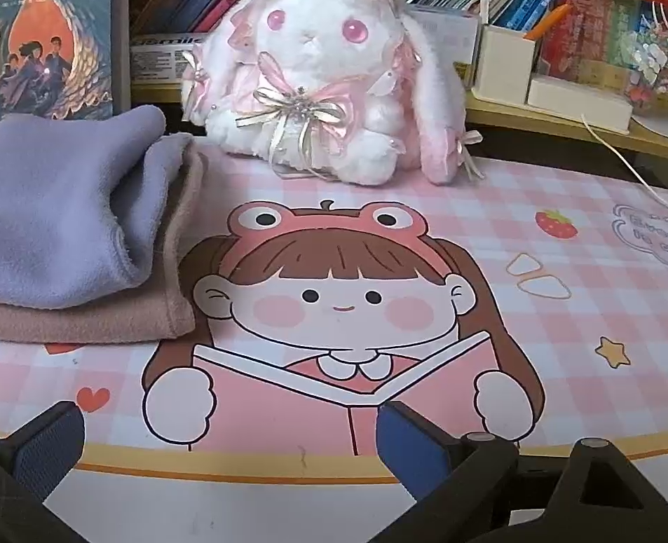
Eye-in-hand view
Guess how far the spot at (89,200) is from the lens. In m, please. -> 0.248 m.
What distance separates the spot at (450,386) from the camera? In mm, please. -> 257 mm.
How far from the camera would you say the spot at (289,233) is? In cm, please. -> 34.6 cm.
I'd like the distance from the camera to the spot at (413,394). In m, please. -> 0.250 m.
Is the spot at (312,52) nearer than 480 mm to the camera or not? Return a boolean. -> True
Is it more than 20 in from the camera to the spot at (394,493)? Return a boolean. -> False
